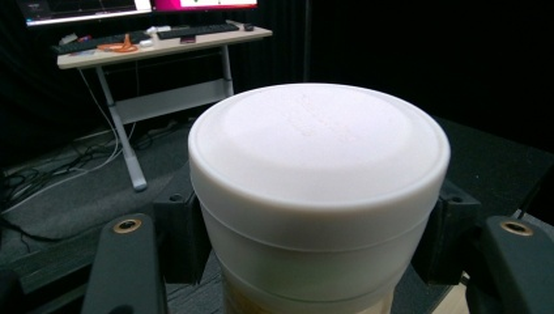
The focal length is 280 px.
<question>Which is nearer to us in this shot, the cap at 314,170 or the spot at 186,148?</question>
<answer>The cap at 314,170.</answer>
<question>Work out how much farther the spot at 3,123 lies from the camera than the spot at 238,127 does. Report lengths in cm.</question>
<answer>152.4 centimeters.</answer>
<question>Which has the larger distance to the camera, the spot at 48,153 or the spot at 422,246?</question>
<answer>The spot at 48,153.</answer>
